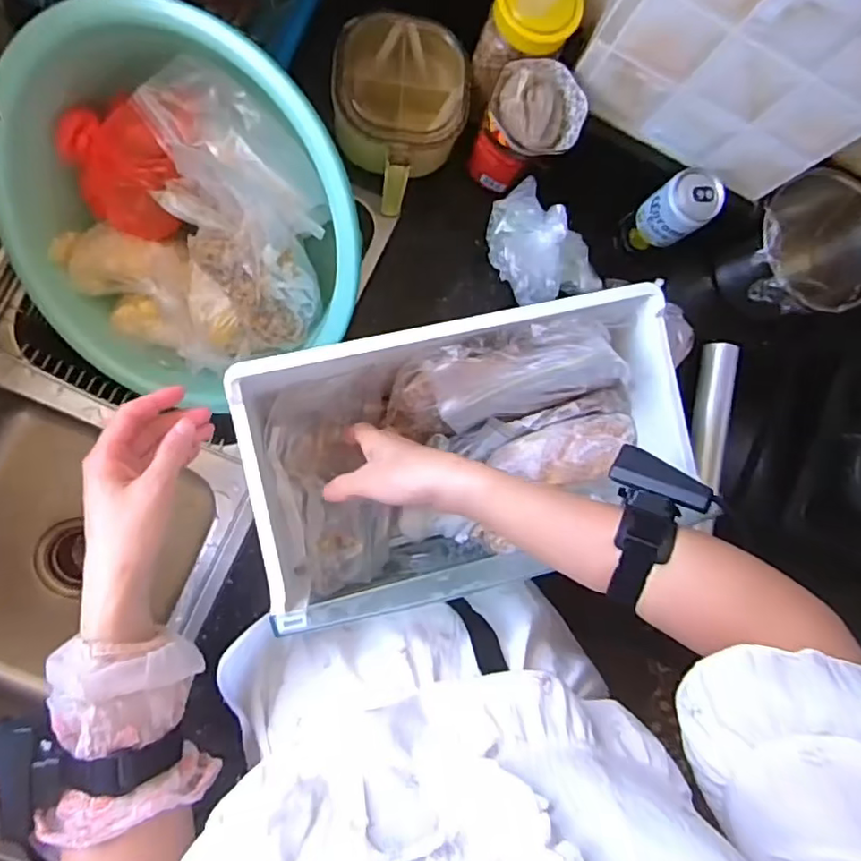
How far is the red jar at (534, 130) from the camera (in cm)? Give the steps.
Edges: (551, 59), (501, 193)
Physical span ≈ 15.2 cm
Span in the image = √((551 - 501)² + (193 - 59)²) = 143 px
Focal length ≈ 600 px
Depth = focal length · physical span / span in the image = 600 · 15.2 / 143 = 63.8 cm
